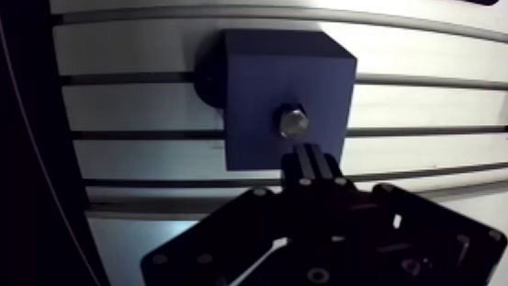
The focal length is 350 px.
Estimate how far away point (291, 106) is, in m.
0.201
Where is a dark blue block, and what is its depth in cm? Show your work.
Pixel: (290, 66)
Endpoints: (226, 100), (350, 97)
Apparent size = √((350 − 226)² + (100 − 97)²) = 124 px
Physical size ≈ 7.3 cm
Distance = focal length × physical size / apparent size = 350 × 7.3 / 124 = 20.6 cm
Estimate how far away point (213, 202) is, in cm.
32.2
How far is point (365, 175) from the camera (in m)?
0.320
